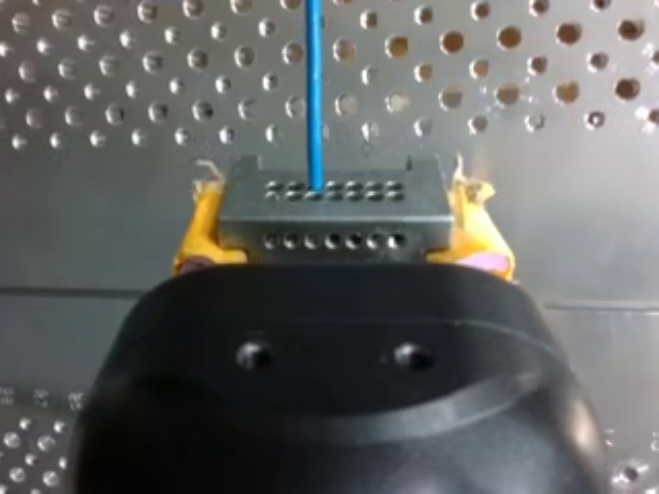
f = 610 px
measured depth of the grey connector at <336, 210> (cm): 12.4
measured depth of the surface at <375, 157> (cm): 24.3
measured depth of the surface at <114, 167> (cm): 26.8
